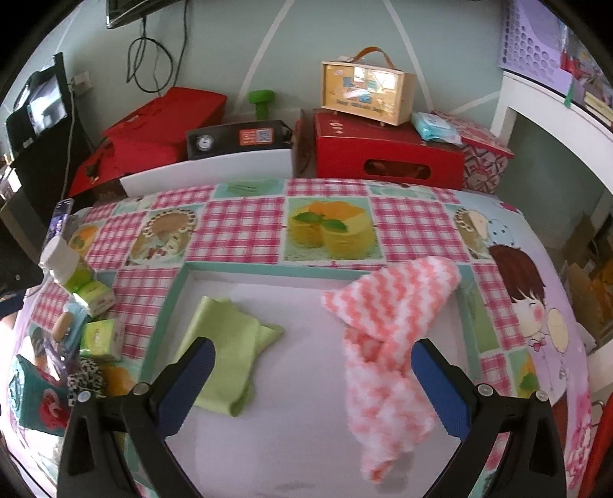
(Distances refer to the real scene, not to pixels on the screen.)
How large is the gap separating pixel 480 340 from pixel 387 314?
4.66 inches

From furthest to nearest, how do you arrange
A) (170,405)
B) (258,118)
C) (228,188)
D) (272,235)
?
(258,118) → (228,188) → (272,235) → (170,405)

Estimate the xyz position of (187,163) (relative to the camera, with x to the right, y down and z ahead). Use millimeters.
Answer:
(-234, -203, 370)

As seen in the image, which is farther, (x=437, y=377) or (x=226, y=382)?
(x=226, y=382)

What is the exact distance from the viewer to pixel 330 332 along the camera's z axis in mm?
209

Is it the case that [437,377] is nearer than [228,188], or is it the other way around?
[437,377]

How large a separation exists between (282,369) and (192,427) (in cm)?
10.1

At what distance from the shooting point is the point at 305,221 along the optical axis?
0.299 metres

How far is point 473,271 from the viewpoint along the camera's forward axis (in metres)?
0.249

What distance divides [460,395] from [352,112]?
56.8 centimetres

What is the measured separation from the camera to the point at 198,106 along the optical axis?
42.1 centimetres

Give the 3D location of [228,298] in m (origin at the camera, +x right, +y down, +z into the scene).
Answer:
(-0.078, 0.027, 0.214)

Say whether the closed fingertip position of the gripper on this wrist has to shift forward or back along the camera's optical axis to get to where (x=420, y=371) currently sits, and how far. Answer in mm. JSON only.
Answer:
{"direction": "back", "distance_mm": 38}

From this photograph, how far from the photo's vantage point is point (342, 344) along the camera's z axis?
20.2 cm

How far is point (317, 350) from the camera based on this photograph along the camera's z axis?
0.199 m

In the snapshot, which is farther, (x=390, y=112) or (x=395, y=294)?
(x=390, y=112)

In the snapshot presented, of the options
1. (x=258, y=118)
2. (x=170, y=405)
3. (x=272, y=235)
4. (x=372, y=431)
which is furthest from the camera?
(x=258, y=118)

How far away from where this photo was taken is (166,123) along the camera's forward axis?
0.364 meters

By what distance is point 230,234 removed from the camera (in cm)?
29.1

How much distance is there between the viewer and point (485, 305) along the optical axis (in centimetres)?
22.0

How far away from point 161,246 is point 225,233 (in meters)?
0.099

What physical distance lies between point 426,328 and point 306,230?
0.606ft

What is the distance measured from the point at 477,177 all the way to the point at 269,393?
2.162ft

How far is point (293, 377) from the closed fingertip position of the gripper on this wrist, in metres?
0.079

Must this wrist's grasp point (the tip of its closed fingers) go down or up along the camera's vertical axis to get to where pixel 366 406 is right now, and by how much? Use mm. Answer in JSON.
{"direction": "down", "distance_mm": 59}

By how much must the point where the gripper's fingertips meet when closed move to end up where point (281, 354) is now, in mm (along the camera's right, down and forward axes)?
(-26, 37, 68)

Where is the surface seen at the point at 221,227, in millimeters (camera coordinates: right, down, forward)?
(-120, -57, 299)
